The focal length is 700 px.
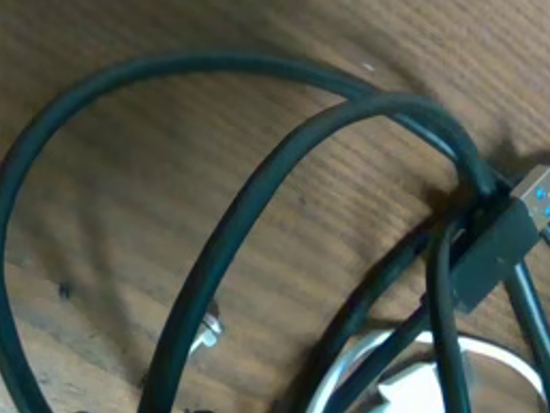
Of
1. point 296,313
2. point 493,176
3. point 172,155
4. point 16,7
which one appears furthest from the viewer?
point 493,176

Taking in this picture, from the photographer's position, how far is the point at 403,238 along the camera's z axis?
0.185 metres

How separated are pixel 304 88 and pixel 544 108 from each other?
0.077 meters

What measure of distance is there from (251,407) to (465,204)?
7.6 centimetres

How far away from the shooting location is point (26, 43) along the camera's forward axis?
13.0 cm

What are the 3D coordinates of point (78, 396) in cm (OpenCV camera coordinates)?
(-4.2, 4.1, 14.4)

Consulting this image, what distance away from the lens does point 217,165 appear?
15.5 cm

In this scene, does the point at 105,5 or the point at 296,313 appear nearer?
the point at 105,5

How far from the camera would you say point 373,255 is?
18.1 centimetres

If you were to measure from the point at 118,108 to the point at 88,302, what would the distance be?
0.136 ft

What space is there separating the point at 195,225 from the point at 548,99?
4.31 inches

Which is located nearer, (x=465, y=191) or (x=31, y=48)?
(x=31, y=48)

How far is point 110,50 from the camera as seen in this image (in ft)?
0.458

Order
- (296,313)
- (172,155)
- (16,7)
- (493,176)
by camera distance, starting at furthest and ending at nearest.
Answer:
(493,176), (296,313), (172,155), (16,7)

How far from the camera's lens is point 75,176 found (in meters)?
0.139

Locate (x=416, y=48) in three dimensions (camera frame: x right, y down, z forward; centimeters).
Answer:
(3.3, -3.9, 18.0)

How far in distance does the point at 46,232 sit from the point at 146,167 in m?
0.025

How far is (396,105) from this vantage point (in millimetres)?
175

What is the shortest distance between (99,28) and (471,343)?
0.423ft

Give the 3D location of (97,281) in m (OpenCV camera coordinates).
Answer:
(-0.038, 0.016, 0.143)

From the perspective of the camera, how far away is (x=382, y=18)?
0.571 ft

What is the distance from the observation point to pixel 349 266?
177 mm

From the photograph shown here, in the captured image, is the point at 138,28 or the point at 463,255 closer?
the point at 138,28
